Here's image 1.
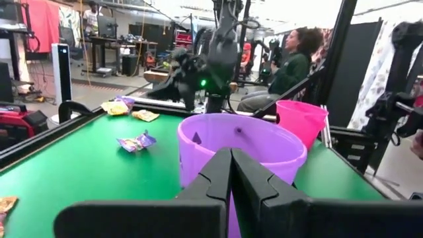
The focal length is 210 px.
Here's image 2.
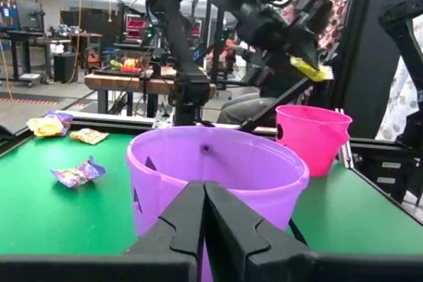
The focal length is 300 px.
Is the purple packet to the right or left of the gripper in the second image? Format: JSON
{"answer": "left"}
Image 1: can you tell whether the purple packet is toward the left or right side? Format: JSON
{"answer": "left"}
